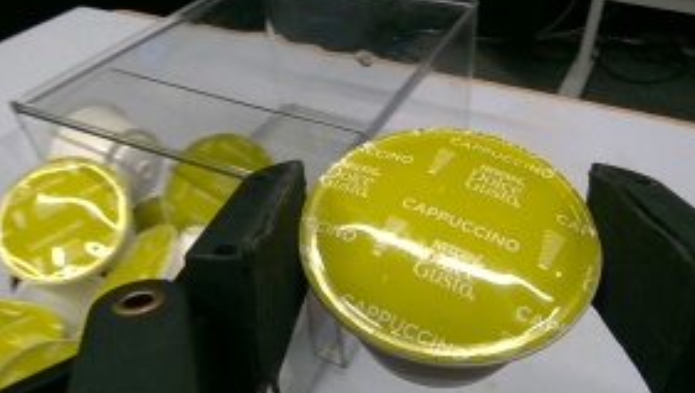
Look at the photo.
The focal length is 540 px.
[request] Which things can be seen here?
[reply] Yellow-green coffee capsules, a clear plastic box, black gripper fingers, a white table and some cables in the background.
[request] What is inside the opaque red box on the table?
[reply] The box is clear, not red; it holds capsules.
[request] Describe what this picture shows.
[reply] A yellow-green Nescafé Dolce Gusto cappuccino capsule sits between two black gripper fingers, with a clear box and more capsules behind it on a white table.
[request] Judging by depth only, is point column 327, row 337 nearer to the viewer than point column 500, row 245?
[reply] No.
